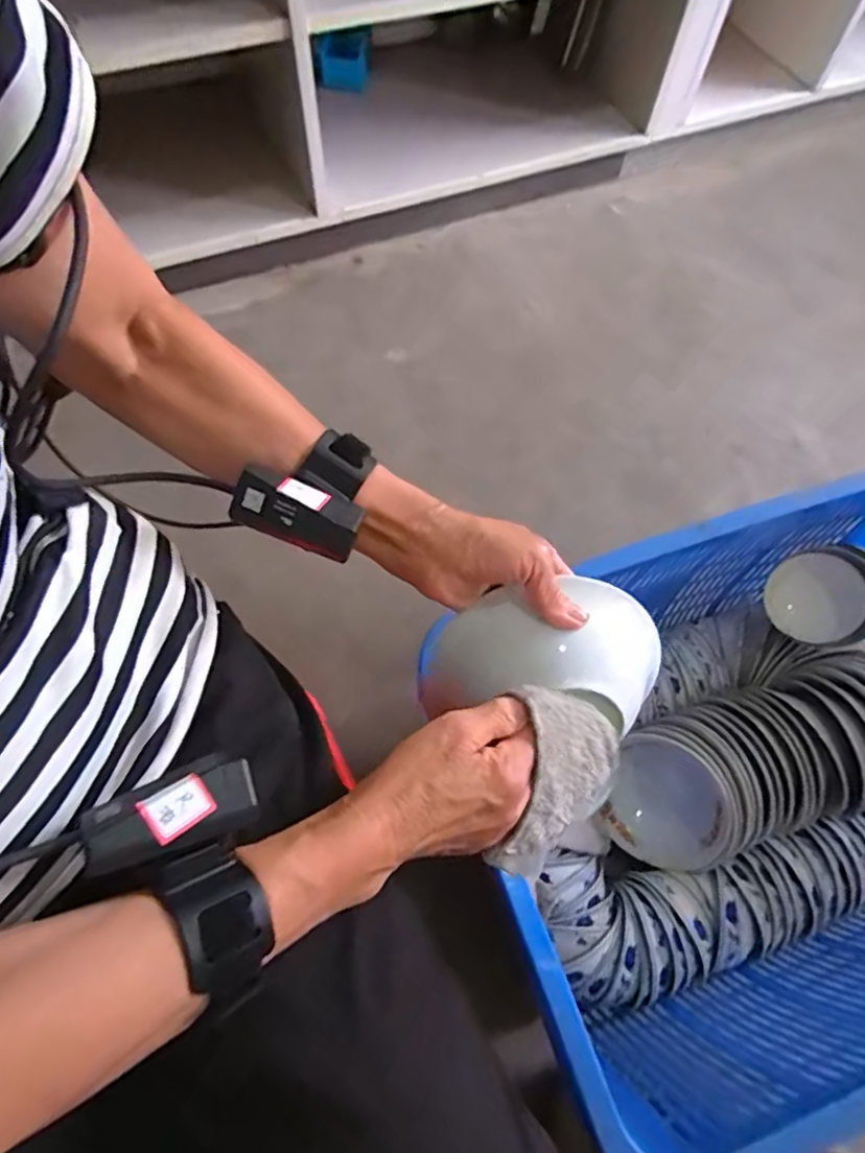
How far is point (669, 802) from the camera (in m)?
0.765
